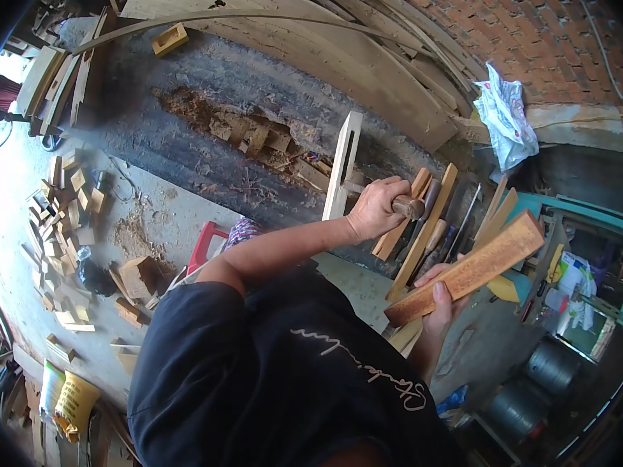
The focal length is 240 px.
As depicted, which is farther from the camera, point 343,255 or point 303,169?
point 303,169

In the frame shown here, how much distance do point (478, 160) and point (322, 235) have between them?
160.3cm

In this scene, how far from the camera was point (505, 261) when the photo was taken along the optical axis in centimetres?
20.7

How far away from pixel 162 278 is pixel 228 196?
3.156ft

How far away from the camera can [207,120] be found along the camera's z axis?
1.697 ft

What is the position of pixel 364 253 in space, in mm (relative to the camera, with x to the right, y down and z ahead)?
(143, 54, 641)

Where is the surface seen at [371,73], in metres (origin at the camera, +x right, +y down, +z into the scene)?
(0.246, -0.674, 0.821)

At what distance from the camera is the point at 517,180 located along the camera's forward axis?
59.51 inches

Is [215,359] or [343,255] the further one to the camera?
[343,255]

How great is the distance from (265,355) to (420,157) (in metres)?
0.650

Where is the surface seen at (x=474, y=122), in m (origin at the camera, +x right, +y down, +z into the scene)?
(0.896, -0.623, 0.996)

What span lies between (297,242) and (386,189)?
148mm

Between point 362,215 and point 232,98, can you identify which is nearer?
point 362,215

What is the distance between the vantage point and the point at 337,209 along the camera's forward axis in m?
0.544

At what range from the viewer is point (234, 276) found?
0.946 feet

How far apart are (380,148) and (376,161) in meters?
0.040

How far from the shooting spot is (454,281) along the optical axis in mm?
270

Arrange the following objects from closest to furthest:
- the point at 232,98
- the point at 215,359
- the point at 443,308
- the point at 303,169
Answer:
the point at 215,359 → the point at 443,308 → the point at 232,98 → the point at 303,169

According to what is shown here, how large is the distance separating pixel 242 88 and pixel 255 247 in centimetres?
40.9

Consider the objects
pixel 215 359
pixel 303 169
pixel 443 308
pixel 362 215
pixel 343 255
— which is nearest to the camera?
pixel 215 359

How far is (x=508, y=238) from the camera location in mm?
198

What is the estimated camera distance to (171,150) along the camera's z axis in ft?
1.564

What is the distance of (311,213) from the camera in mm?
589
